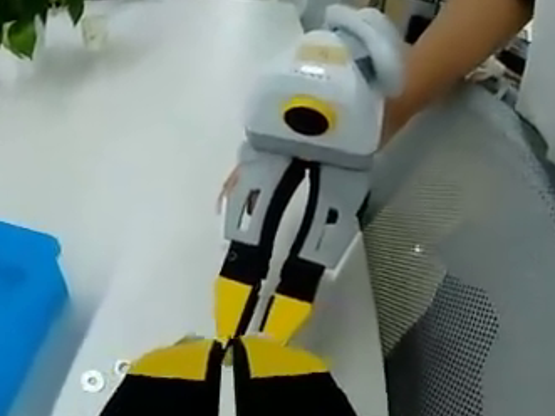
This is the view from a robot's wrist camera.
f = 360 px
Between pixel column 200, row 116 and pixel column 247, row 287, the greater distance from the camera belongs to pixel column 200, row 116.
From the viewpoint of this photo, pixel column 399, row 252 is 0.32 meters away.
Looking through the camera, pixel column 300, row 294 is about 0.18 meters away.
In this image, the depth of pixel column 262, row 187 is roughly 0.21 meters.
